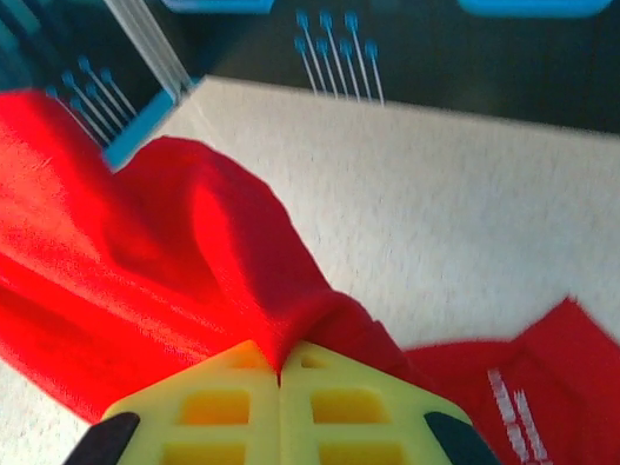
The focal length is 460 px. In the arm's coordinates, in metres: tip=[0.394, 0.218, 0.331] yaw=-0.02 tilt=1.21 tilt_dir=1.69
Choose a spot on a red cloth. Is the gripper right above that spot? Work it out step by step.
Red cloth: at (102, 280)
Spot straight below the gripper: (280, 363)
Error right in the picture ≈ -0.038 m
Error up in the picture ≈ 0.020 m
Picture right, in the arm's axes = (cos(yaw), sin(yaw)) = (cos(-0.02), sin(-0.02)) = (1.000, -0.020)
Picture up, in the arm's axes = (-sin(yaw), cos(yaw)) = (0.020, 1.000)
Move = error right · picture right + error up · picture up = -0.038 · (1.000, -0.020) + 0.020 · (0.020, 1.000) = (-0.038, 0.021) m
New position = tip + move = (0.394, 0.218) + (-0.038, 0.021) = (0.356, 0.239) m
Length of the move = √((-0.038)² + 0.021²) = 0.043 m
Lined up (within 0.02 m)? 0.043 ≥ 0.02, so no
